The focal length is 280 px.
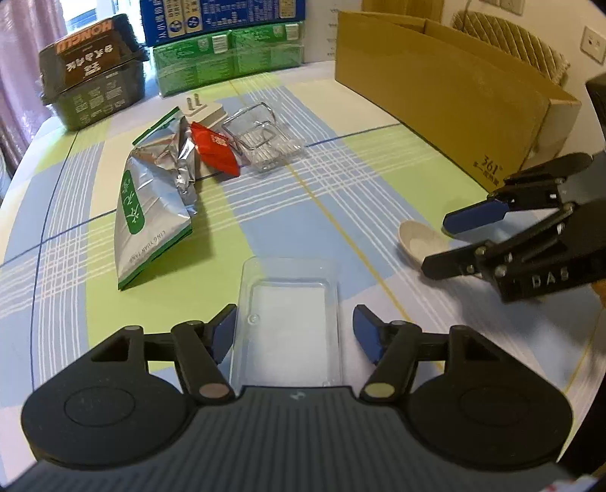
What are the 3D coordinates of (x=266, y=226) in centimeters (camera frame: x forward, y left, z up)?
(22.7, 2.5, 1.2)

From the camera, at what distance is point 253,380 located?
15.4 cm

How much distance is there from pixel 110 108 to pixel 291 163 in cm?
35.4

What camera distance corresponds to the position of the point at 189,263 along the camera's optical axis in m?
0.204

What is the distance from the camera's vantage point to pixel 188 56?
13.99 inches

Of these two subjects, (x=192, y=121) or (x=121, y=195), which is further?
(x=192, y=121)

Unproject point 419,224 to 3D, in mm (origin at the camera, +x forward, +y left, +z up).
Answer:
(210, -96, 14)

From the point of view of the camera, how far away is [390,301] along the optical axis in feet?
0.608

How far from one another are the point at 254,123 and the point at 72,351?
28.1 cm

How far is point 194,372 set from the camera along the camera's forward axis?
6.7cm

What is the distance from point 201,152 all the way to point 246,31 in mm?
294

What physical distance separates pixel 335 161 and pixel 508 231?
0.194 m

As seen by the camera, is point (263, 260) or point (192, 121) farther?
point (192, 121)

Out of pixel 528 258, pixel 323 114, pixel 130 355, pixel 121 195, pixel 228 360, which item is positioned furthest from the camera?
pixel 323 114

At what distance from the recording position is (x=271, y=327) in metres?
0.176

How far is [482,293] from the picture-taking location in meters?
0.186

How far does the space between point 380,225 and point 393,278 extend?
0.165ft

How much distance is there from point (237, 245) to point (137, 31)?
0.404 m

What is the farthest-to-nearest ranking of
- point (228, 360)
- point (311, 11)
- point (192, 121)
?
point (311, 11) > point (192, 121) > point (228, 360)

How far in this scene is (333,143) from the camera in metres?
0.301

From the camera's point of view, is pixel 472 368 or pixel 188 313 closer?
pixel 472 368

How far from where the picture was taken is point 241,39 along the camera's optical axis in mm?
371

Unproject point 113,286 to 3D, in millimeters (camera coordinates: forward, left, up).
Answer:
(189, 148, -35)
